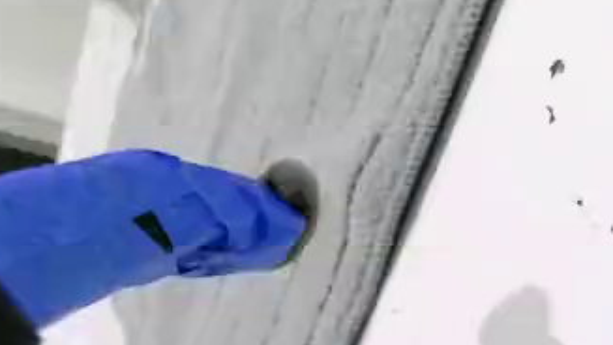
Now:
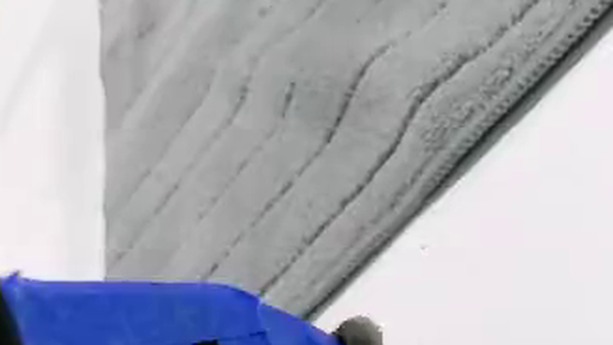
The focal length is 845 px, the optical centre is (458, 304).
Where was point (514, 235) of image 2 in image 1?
[461, 257]
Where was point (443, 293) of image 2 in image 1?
[421, 338]
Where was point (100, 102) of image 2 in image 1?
[117, 337]
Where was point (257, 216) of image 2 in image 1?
out of view
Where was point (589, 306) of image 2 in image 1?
[537, 281]
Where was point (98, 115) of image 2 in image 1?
out of view
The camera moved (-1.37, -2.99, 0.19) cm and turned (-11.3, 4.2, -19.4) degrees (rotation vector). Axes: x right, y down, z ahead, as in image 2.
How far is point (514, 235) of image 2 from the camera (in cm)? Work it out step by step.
Same point in image 1: (461, 257)
Lens distortion: small
Corrected for the turn = (461, 257) rotated by (11.3, -4.2, 19.4) degrees = (444, 82)
Shift in y = 82 - 235 = -153 px
Pixels from centre = 82 - 304 = -222 px
Depth = (focal length * move down - pixels from centre * move ahead) / shift = (845 * (-2.99) - (-222) * 0.19) / (-153) = (-2526.55 - (-42.18)) / (-153) = -2484.37 / (-153) = 16.2 cm
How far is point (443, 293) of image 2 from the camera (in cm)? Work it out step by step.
Same point in image 1: (421, 338)
Lens distortion: small
Corrected for the turn = (421, 338) rotated by (11.3, -4.2, 19.4) degrees = (378, 148)
Shift in y = 148 - 293 = -145 px
Pixels from centre = 148 - 304 = -156 px
Depth = (focal length * move down - pixels from centre * move ahead) / shift = (845 * (-2.99) - (-156) * 0.19) / (-145) = (-2526.55 - (-29.64)) / (-145) = -2496.91 / (-145) = 17.2 cm
